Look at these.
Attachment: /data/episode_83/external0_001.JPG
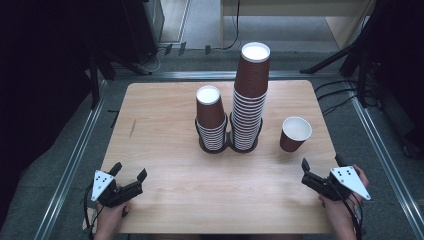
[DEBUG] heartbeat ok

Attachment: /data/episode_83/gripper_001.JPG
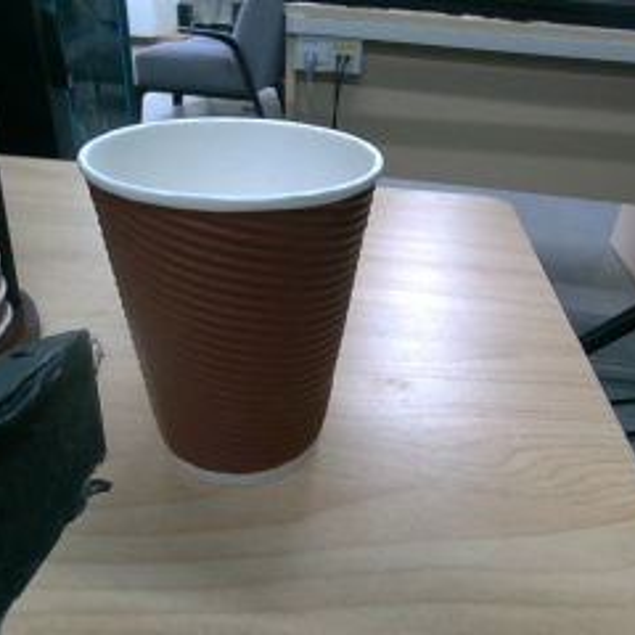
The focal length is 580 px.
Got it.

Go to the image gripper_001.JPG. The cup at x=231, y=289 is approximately 7.0 cm in width.
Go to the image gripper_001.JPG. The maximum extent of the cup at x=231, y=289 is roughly 11.9 cm.
